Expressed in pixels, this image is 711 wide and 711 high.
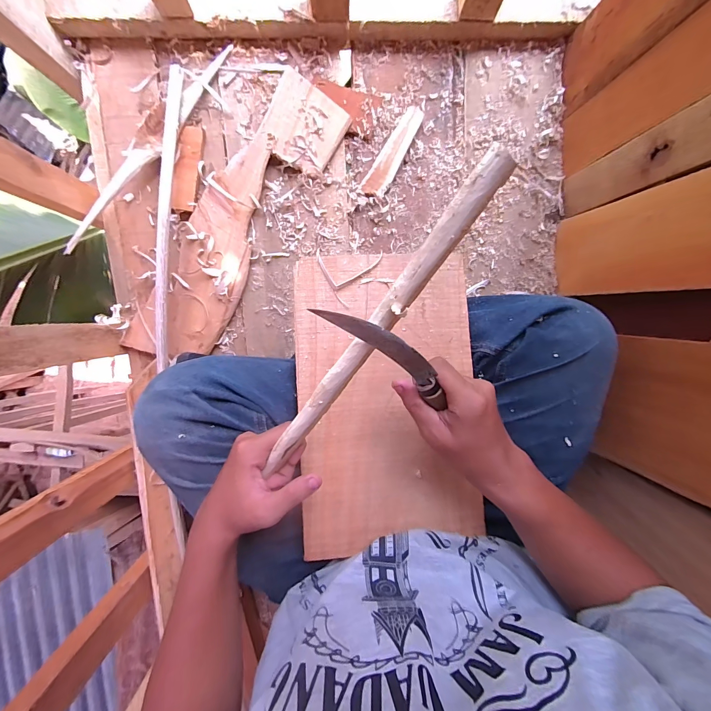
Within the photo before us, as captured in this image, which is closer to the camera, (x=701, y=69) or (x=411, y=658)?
(x=411, y=658)

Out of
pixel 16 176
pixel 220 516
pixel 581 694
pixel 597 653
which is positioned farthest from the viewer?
pixel 16 176

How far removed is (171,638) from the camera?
303 mm

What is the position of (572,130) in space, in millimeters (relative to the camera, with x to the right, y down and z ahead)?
(319, -331, 506)

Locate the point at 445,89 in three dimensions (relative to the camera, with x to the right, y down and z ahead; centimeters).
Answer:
(13.6, -40.2, 51.9)

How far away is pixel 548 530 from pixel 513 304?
0.242m

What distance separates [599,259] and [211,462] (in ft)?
1.812

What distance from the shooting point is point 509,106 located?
20.41 inches

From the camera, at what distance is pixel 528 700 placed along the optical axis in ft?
0.694

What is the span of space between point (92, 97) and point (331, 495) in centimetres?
64.8

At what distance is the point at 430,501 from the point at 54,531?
446 millimetres

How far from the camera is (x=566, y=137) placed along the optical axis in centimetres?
51.9

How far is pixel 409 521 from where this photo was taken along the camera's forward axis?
0.376 meters

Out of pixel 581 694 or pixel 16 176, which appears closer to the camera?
pixel 581 694

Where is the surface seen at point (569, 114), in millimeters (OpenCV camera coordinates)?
(315, -355, 505)

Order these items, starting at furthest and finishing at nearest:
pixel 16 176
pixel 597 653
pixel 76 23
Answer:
pixel 76 23 → pixel 16 176 → pixel 597 653

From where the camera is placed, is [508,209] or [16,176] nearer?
[16,176]

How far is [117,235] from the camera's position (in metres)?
0.523

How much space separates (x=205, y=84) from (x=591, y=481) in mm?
803

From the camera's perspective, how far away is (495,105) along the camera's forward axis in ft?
1.698

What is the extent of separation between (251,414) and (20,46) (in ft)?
1.773

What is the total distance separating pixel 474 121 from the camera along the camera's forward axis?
0.521 meters

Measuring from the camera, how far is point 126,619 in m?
0.522
